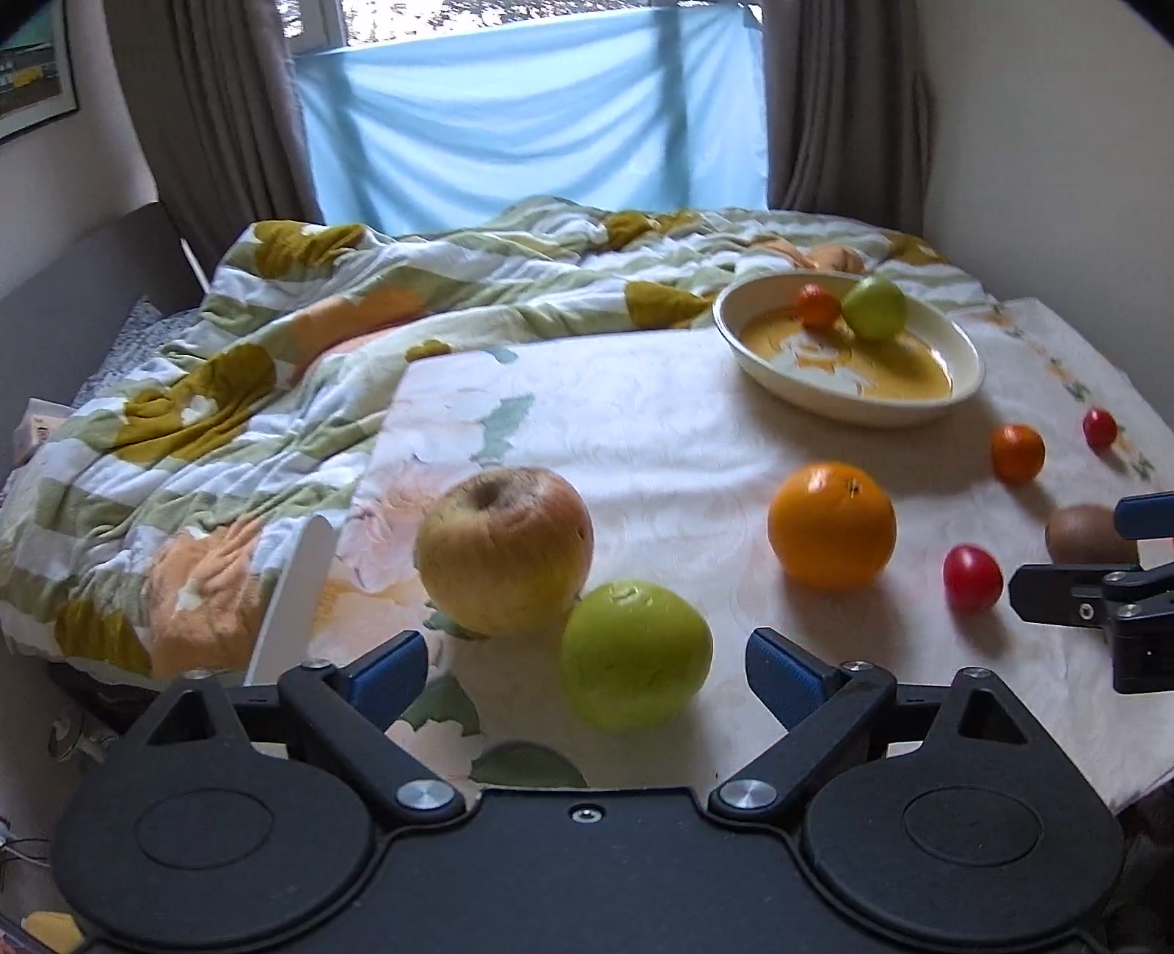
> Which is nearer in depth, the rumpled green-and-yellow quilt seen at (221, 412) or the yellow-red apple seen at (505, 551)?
the yellow-red apple
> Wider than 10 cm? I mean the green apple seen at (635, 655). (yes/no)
no
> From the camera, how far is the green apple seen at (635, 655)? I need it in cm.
approx. 16.8 cm
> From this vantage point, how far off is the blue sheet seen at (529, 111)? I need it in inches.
approx. 46.1 in
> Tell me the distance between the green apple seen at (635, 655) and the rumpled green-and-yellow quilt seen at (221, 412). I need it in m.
approx. 0.859 m
